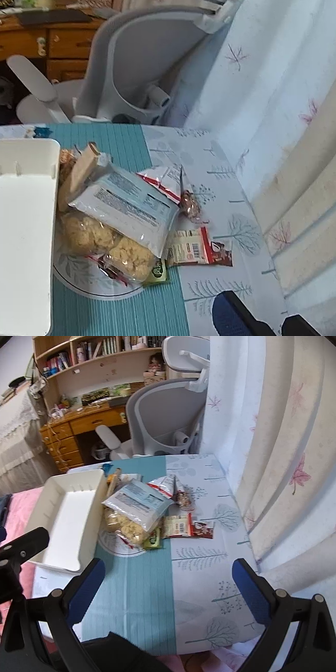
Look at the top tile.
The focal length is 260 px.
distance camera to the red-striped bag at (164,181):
18 inches.
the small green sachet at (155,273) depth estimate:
15 inches.
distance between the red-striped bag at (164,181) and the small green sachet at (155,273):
6 inches.
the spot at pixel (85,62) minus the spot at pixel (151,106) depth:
14 inches.
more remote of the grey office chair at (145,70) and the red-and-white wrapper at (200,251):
The grey office chair.
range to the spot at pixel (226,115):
27 inches.
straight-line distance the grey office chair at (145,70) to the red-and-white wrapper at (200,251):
20 inches.
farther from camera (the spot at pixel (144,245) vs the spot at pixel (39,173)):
The spot at pixel (39,173).
